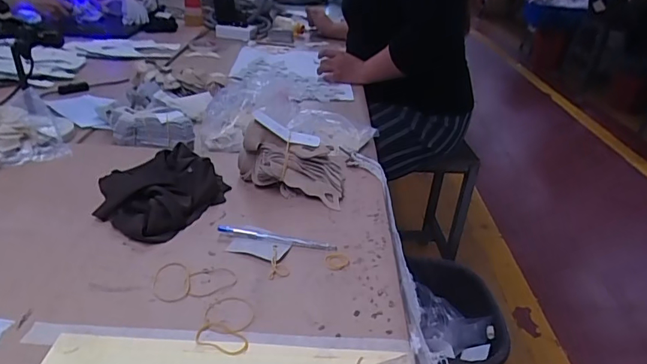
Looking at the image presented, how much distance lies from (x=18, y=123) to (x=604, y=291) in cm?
182.3

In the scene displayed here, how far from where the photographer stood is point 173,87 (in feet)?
3.218

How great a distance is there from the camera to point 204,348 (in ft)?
1.339

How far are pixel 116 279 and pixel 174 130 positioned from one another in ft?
1.102

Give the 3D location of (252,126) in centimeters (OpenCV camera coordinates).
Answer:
(-9.4, -7.4, 61.6)

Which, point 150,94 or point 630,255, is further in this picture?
point 630,255

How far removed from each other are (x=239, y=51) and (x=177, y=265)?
1116 mm

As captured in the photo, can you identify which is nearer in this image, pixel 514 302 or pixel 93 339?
pixel 93 339

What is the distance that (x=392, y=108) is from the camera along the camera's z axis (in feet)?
3.929

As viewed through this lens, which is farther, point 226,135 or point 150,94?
point 150,94

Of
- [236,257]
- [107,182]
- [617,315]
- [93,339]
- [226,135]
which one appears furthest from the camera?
[617,315]

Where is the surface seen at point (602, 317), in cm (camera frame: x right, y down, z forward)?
(92.7, 44.8, 154.4)

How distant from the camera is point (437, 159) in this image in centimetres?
125.3

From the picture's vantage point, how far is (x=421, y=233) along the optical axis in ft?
5.589

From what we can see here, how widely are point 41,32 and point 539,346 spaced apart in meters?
1.455

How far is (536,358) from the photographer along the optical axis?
1.341 m

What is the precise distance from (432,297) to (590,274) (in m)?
1.009

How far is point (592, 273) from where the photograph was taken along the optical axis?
5.860 feet

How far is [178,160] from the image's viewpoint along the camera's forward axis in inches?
24.87

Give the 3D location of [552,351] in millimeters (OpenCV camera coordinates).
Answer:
(677, 500, 1375)

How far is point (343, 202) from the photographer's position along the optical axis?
0.620 metres

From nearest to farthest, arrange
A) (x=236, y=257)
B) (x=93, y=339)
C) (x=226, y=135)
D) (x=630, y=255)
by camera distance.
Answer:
(x=93, y=339) → (x=236, y=257) → (x=226, y=135) → (x=630, y=255)

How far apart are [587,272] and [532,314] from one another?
0.477 m
